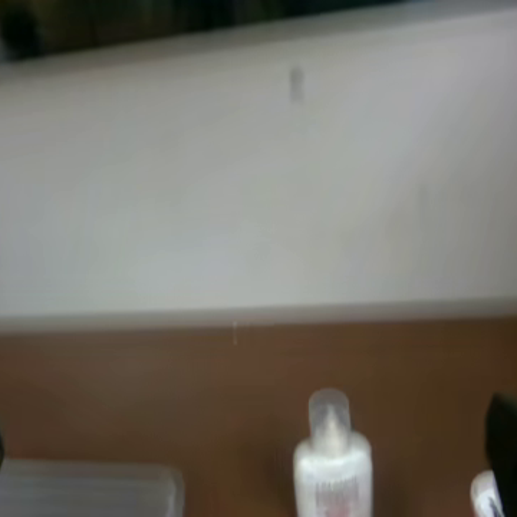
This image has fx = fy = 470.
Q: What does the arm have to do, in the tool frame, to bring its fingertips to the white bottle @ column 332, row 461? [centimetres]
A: Shift 8.2 cm to the right, 22.0 cm down and 18.8 cm forward.
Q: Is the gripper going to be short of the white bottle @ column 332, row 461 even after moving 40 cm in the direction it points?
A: No.
